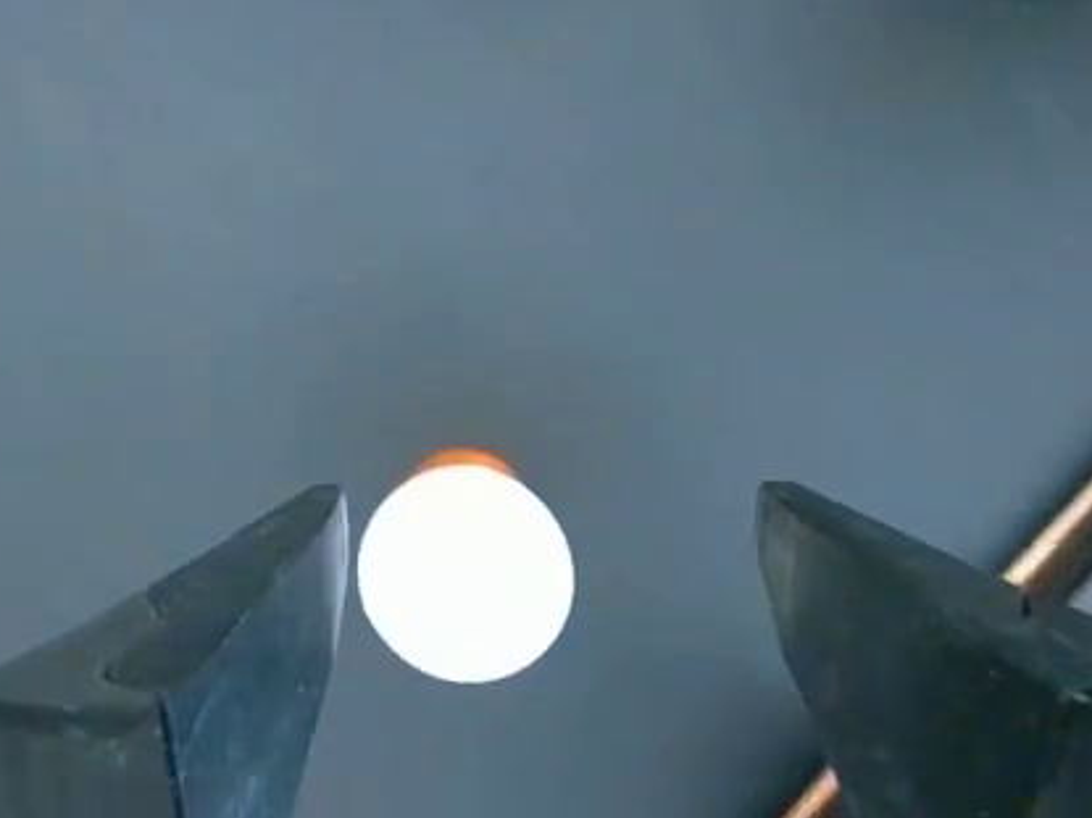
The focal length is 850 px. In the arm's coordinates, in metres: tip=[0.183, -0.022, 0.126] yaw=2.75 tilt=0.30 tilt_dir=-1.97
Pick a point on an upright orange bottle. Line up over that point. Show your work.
Upright orange bottle: pixel (464, 569)
Where the gripper would land: (501, 406)
Offset right in the image ≈ -0.011 m
Offset up in the image ≈ -0.029 m
Image right, in the arm's axes = (cos(yaw), sin(yaw)) = (cos(2.75), sin(2.75)) = (-0.924, 0.382)
Image up, in the arm's axes = (-sin(yaw), cos(yaw)) = (-0.382, -0.924)
Move = offset right * image right + offset up * image up = -0.011 * (-0.924, 0.382) + (-0.029) * (-0.382, -0.924) = (0.021, 0.023) m
Target = tip + move = (0.183, -0.022) + (0.021, 0.023) = (0.204, 0.001) m
Distance to move = sqrt(0.021^2 + 0.023^2) = 0.031 m
Lined up before moving (within 0.02 m)? 0.031 >= 0.02, so no
